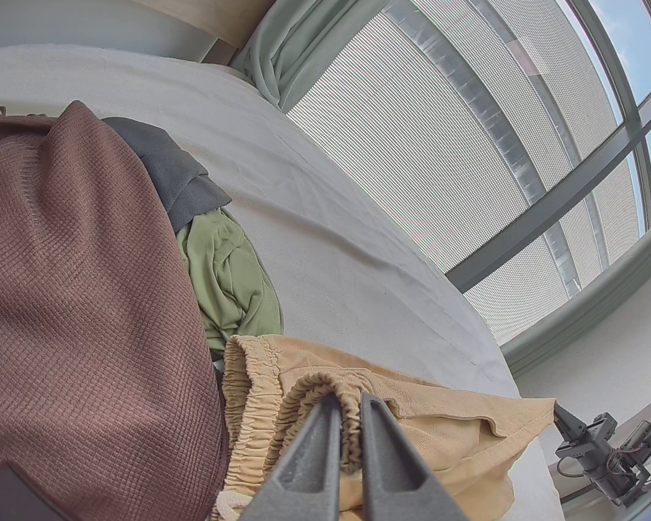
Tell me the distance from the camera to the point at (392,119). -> 100.4 centimetres
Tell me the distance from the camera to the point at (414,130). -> 102.1 centimetres
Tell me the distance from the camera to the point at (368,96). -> 95.7 centimetres
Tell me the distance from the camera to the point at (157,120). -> 28.5 centimetres
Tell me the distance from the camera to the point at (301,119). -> 104.1 centimetres
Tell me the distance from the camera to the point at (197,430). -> 10.7 centimetres
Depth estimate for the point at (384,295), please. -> 46.6 centimetres
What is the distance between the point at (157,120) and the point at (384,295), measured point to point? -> 47.3 centimetres
